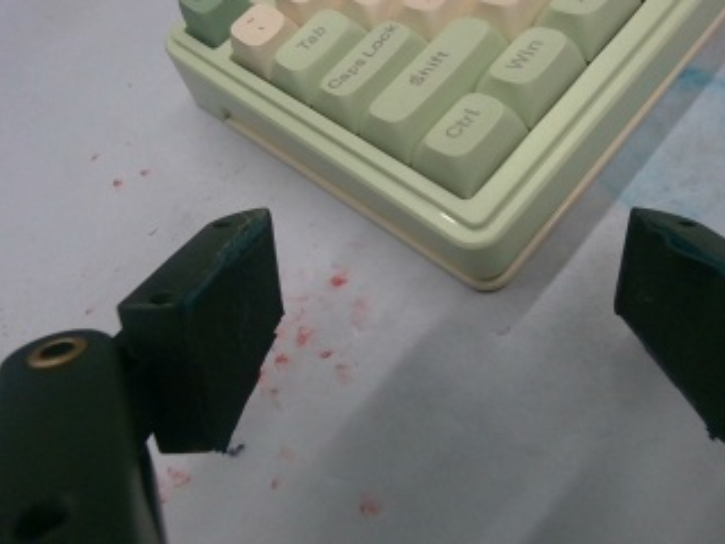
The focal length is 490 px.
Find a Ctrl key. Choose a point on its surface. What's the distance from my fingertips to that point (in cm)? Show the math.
Where the fingertips would meet: at (445, 251), depth ≈ 10.8 cm
Ctrl key: at (465, 148), depth ≈ 10.7 cm
Forward = object depth - fingertip depth = 10.7 - 10.8 = -0.1 cm
Right of the fingertips ≈ 0.4 cm
Down from the fingertips ≈ -2.2 cm
Distance = √(forward² + right² + down²) = √((-0.1)² + 0.4² + (-2.2)²) = 2.2 cm
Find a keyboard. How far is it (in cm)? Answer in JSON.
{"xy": [454, 107], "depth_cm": 11.4}
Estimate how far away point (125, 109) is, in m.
0.205
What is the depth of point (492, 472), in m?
0.103
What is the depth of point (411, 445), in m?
0.111
